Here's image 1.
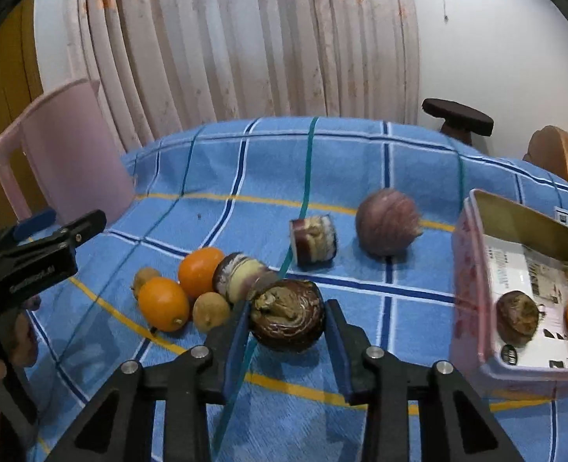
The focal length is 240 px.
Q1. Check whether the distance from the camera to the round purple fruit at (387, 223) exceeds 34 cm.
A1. nope

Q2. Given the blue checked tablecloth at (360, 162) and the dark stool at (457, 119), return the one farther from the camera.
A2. the dark stool

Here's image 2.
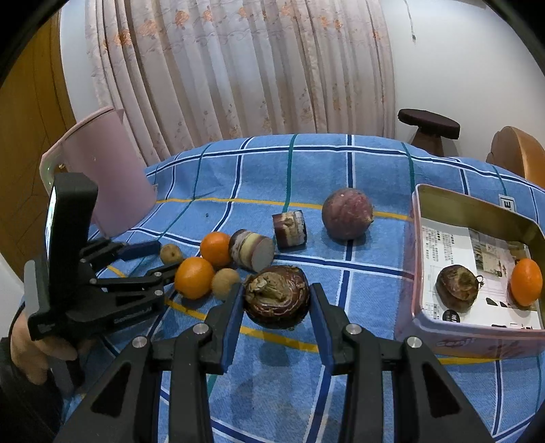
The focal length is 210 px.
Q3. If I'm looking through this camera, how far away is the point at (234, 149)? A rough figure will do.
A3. 30 cm

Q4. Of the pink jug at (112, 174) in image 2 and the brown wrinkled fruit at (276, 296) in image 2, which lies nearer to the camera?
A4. the brown wrinkled fruit

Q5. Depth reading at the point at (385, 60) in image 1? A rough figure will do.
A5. 136 cm

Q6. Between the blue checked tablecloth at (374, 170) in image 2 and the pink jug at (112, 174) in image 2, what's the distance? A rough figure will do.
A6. 38 cm

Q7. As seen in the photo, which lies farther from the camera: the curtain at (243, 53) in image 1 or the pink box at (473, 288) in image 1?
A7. the curtain

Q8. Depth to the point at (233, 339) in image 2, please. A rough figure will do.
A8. 8 cm

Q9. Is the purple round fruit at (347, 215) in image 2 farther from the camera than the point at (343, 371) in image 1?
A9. yep

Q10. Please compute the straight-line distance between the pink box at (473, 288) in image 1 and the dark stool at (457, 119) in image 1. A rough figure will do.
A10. 182 cm

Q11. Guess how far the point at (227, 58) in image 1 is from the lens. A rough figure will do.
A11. 82 cm

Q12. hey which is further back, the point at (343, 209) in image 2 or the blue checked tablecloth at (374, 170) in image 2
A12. the blue checked tablecloth at (374, 170) in image 2

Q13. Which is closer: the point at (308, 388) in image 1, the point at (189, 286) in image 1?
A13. the point at (308, 388) in image 1

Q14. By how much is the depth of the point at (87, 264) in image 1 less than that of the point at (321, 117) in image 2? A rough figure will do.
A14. 100 cm

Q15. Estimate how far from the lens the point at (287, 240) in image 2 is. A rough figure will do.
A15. 19 cm

